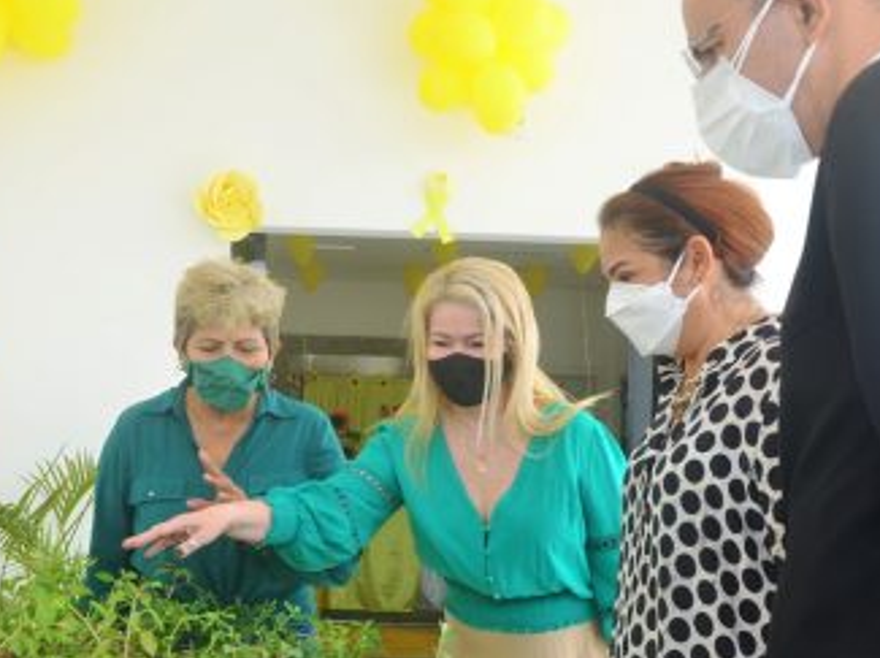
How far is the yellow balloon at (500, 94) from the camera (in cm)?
387.1
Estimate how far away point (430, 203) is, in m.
4.09
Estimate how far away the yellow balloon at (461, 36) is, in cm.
381.8
